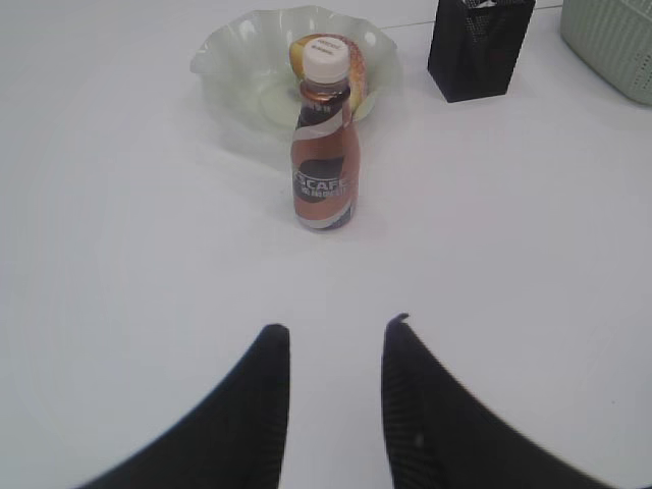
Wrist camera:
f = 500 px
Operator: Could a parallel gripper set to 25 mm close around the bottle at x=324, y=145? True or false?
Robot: False
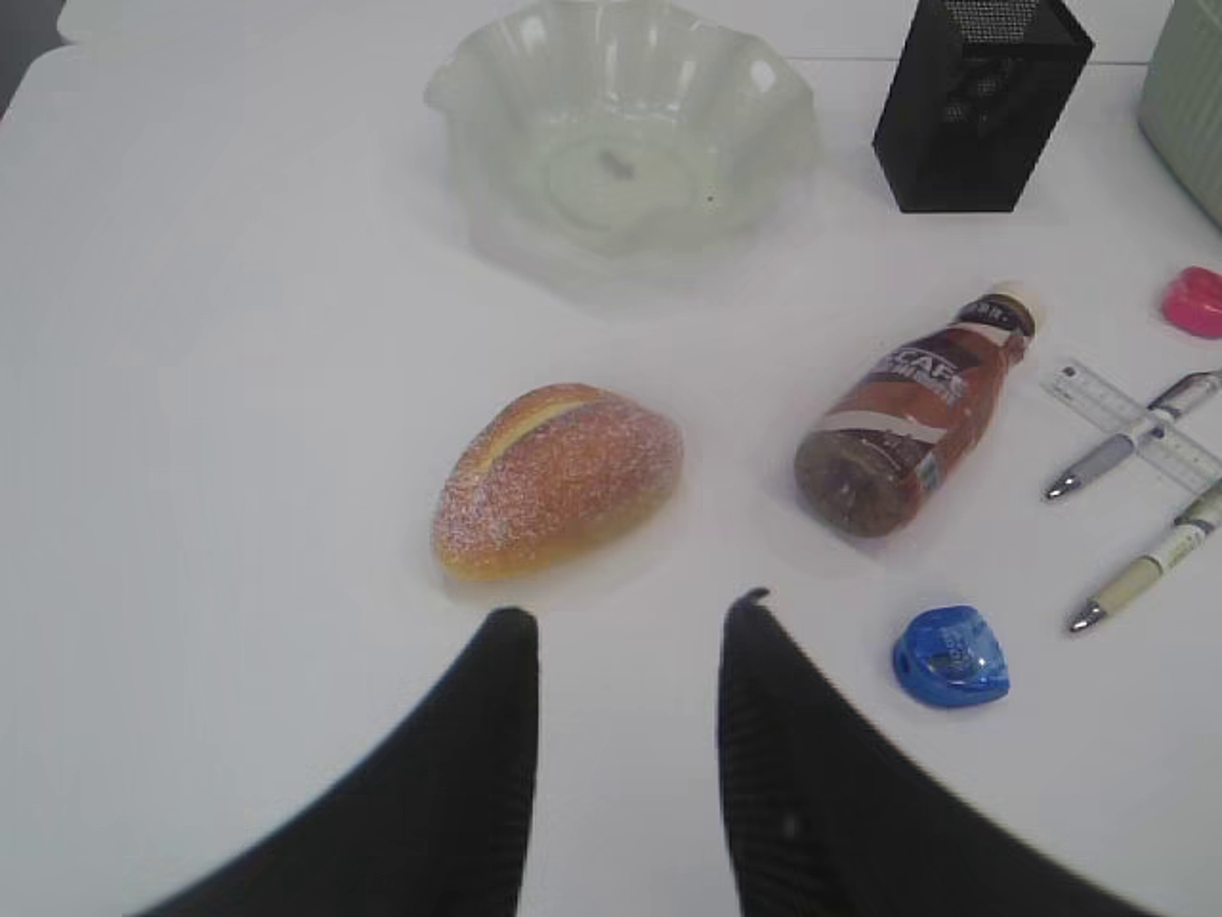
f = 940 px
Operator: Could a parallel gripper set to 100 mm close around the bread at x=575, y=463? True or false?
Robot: True
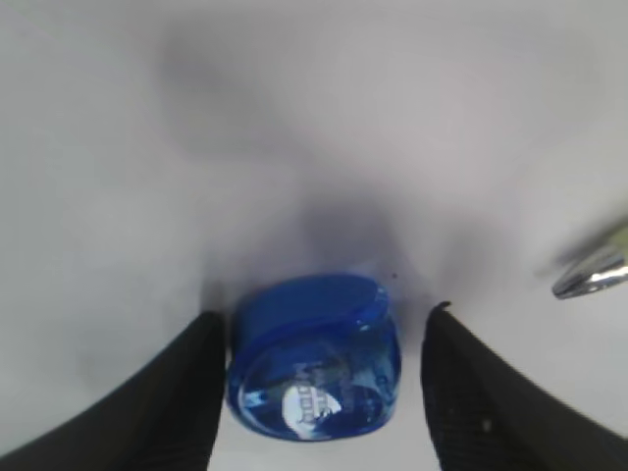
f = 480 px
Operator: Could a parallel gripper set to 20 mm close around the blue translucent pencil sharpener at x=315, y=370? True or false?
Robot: False
